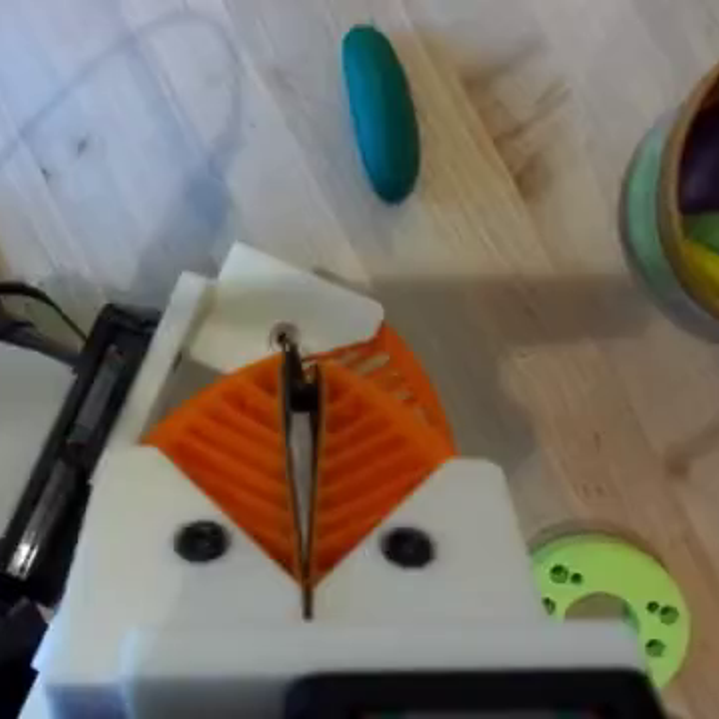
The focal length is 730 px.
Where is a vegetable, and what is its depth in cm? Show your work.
Pixel: (380, 110)
Edges: (350, 120), (415, 106)
Span in the image = sqrt((415 - 350)**2 + (120 - 106)**2) = 66 px
Actual span ~ 3.3 cm
Depth = focal length * actual span / span in the image = 730 * 3.3 / 66 = 36.5 cm
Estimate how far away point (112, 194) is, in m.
0.41
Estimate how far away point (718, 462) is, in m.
0.38
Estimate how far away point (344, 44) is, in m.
0.37
